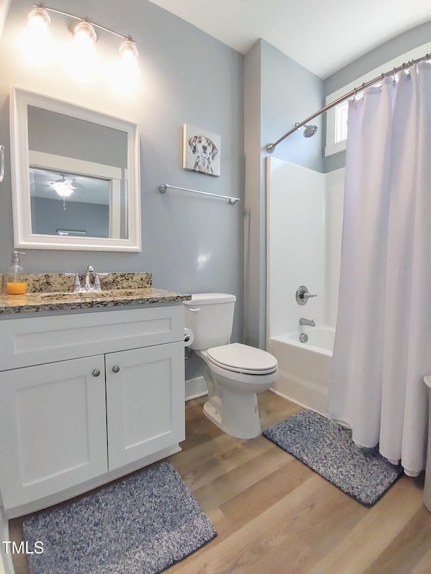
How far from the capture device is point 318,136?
245 cm

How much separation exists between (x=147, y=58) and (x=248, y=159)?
0.91 meters

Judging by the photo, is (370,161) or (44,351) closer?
(44,351)

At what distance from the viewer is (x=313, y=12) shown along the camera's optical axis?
1.75 metres

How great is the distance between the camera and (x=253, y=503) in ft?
3.69

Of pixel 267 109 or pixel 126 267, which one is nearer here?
pixel 126 267

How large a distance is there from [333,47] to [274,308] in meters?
2.05

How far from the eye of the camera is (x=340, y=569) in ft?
2.90

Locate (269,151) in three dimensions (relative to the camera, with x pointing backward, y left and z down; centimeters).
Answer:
(-205, -41, -103)

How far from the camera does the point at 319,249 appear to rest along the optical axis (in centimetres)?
245

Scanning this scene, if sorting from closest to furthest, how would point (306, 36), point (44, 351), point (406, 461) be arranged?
point (44, 351) < point (406, 461) < point (306, 36)

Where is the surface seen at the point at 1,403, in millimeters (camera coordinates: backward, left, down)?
(-923, 734, 398)

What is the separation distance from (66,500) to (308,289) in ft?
6.82

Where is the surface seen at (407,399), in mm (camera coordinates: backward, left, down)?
(-1206, -856, 502)

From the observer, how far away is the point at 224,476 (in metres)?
1.27

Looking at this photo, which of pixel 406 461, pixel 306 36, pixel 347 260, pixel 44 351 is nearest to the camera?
pixel 44 351

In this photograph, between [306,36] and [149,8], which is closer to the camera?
[149,8]

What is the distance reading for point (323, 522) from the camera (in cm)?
104

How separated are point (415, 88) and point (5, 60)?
6.28ft

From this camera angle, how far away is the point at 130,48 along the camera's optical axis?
1.51m

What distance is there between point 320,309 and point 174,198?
5.37 ft

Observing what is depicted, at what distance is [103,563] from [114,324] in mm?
790

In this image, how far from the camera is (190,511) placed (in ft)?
3.54
